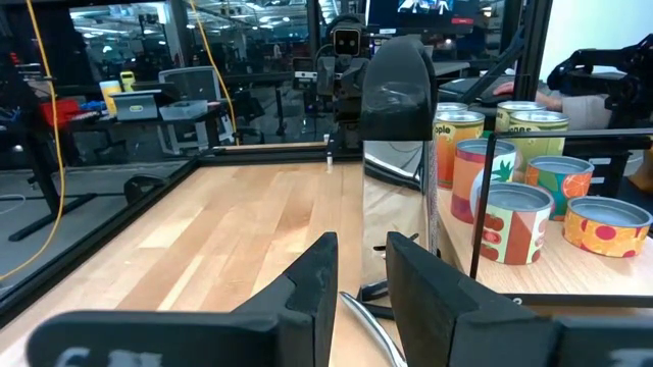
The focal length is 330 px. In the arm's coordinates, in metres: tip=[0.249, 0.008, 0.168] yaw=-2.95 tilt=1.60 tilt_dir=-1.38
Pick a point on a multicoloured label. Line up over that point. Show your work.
Multicoloured label: at (567, 187)
Spot straight below the gripper: below the picture
Gap right in the picture ≈ 0.247 m
Gap up in the picture ≈ 0.245 m
Picture right, in the arm's axes = (cos(yaw), sin(yaw)) = (cos(-2.95), sin(-2.95)) = (-0.982, -0.190)
Picture up, in the arm's axes = (-sin(yaw), cos(yaw)) = (0.190, -0.982)
Move = gap right × picture right + gap up × picture up = 0.247 × (-0.982, -0.190) + 0.245 × (0.190, -0.982) = (-0.196, -0.288) m
Target = tip + move = (0.249, 0.008) + (-0.196, -0.288) = (0.053, -0.280) m
Distance to move = √((-0.196)² + (-0.288)²) = 0.348 m
Lined up before the move (within 0.02 m)? 0.348 ≥ 0.02, so no
